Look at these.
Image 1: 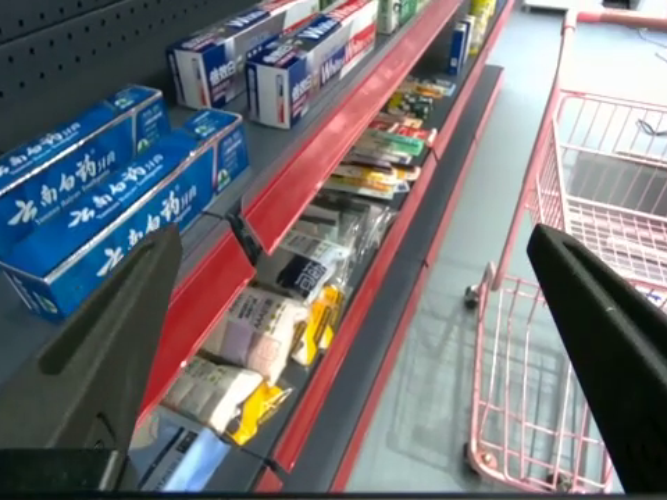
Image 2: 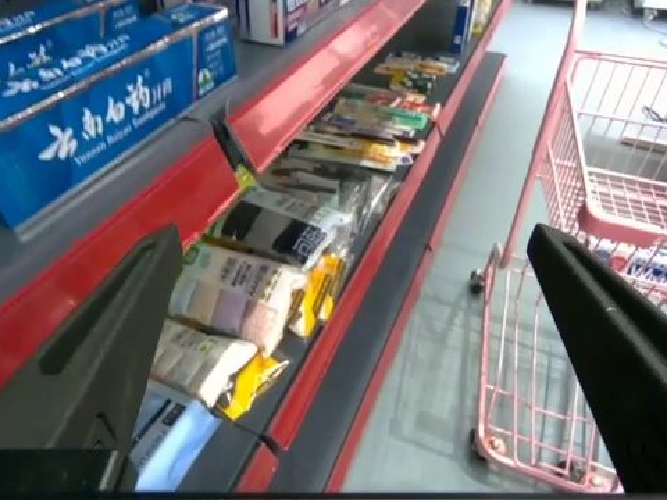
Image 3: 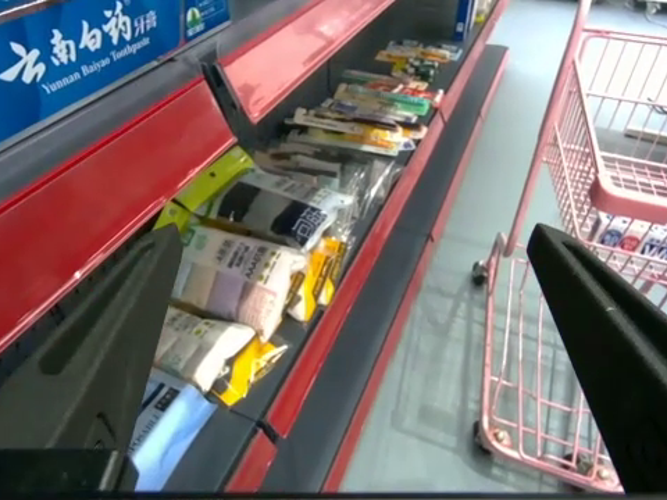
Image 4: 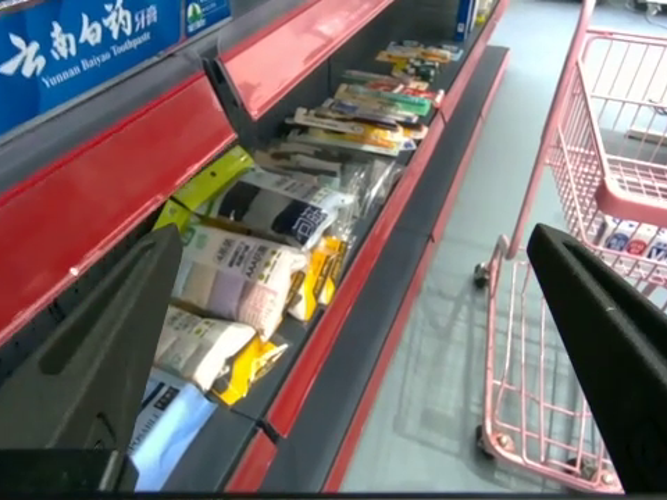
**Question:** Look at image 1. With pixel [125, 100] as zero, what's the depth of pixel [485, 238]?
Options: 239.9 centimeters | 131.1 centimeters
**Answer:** 131.1 centimeters

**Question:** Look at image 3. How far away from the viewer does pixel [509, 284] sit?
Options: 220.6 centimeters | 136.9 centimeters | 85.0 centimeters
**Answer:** 136.9 centimeters

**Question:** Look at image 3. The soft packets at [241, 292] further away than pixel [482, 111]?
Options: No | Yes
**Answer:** No

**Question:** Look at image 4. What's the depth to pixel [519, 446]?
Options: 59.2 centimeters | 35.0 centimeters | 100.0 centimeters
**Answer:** 100.0 centimeters

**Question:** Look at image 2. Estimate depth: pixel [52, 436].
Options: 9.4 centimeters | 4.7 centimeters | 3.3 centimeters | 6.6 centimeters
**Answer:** 6.6 centimeters

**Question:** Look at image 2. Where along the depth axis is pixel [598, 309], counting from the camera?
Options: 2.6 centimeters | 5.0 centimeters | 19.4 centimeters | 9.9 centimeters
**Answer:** 9.9 centimeters

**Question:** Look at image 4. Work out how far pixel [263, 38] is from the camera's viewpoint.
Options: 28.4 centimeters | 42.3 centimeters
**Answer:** 28.4 centimeters

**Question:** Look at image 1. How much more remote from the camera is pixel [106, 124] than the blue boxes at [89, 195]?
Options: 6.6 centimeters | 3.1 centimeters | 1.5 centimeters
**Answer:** 6.6 centimeters

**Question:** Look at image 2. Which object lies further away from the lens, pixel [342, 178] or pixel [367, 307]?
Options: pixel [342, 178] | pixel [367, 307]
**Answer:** pixel [367, 307]

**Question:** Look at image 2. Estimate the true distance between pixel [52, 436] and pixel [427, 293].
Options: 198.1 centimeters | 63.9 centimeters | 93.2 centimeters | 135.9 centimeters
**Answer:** 135.9 centimeters

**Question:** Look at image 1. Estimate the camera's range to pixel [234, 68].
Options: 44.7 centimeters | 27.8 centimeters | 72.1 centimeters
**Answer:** 44.7 centimeters

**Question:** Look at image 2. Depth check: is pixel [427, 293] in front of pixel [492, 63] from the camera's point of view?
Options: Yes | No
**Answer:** Yes

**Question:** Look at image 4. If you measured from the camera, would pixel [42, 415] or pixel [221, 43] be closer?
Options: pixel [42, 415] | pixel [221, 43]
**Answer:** pixel [42, 415]

